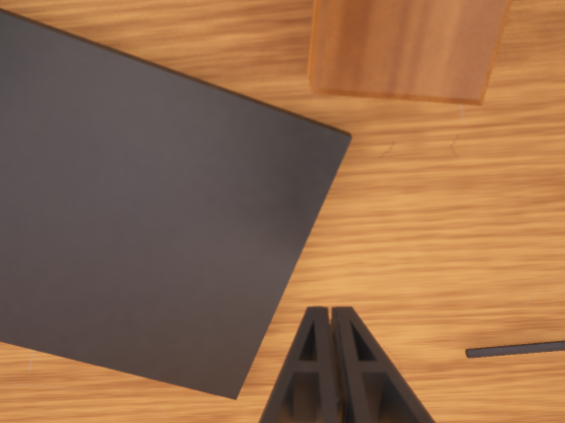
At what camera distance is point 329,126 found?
4.20 inches

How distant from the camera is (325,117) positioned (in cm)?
10.7

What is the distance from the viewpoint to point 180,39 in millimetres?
99

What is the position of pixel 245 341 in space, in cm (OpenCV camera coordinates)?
(-1.2, 4.4, 13.7)

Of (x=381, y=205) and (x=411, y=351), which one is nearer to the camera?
(x=381, y=205)

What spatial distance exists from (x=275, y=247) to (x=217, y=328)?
0.122 ft

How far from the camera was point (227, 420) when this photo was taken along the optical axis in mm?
163

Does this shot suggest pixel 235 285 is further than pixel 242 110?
Yes

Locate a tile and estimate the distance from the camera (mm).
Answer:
[131, 206], 115 mm

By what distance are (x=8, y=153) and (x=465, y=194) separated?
0.410 feet

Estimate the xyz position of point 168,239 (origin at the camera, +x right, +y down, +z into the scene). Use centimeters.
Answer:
(-3.3, 0.8, 12.0)

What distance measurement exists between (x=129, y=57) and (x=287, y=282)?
75 millimetres

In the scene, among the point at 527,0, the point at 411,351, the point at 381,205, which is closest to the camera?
the point at 527,0

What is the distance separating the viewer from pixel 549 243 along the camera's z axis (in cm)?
12.3

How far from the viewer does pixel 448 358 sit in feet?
0.48

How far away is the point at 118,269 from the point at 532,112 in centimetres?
12.4

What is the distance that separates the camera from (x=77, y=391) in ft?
0.52

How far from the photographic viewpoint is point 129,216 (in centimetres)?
11.6
